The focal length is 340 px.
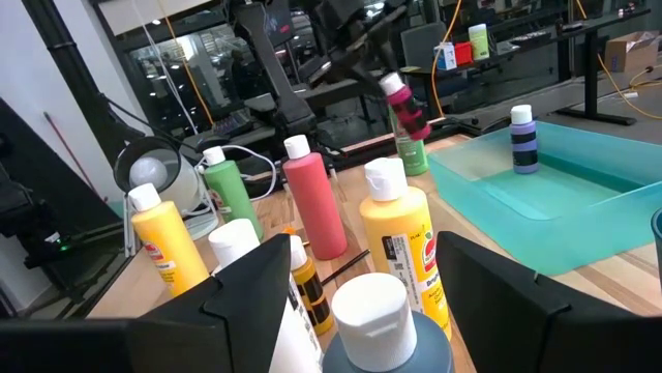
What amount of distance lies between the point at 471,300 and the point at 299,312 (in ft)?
0.538

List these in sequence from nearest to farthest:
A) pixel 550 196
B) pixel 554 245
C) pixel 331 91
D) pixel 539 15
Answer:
pixel 554 245, pixel 550 196, pixel 331 91, pixel 539 15

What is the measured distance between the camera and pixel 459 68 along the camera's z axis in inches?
87.54

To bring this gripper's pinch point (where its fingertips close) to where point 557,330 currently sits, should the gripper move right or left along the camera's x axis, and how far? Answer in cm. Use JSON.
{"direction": "right", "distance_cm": 2.7}

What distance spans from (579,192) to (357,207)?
31.2 cm

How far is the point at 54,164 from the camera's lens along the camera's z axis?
263.0cm

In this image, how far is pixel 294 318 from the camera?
0.218 m

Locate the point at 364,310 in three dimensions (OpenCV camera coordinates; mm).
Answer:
(10, 45, 123)

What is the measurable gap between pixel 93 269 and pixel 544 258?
3.586 m

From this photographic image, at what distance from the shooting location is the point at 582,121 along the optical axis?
2730 mm

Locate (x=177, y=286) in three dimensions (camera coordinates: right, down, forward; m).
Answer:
(-0.194, 0.120, 0.401)

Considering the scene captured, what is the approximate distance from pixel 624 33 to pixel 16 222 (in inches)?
196.29

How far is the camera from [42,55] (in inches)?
117.39

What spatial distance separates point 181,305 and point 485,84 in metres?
4.104

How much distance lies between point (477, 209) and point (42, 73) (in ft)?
13.172

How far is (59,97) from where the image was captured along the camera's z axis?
3.092m

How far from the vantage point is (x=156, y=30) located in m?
3.515

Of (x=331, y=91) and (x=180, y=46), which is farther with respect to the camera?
(x=180, y=46)

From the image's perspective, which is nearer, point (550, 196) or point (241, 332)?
point (241, 332)

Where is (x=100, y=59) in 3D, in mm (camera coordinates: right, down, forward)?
(-2456, -1309, 3426)

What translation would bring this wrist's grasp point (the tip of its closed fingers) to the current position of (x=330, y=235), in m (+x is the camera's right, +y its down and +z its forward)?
(-0.021, 0.045, 0.325)

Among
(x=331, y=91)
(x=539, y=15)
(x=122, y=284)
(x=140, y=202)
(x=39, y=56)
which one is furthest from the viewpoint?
(x=539, y=15)

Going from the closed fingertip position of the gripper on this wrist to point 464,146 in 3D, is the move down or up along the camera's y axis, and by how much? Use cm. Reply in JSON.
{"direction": "up", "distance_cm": 8.0}

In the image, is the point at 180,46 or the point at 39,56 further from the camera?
the point at 180,46

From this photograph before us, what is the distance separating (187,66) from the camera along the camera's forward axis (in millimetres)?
3667

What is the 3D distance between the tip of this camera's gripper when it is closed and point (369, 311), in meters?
0.030

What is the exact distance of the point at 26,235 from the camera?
71.6cm
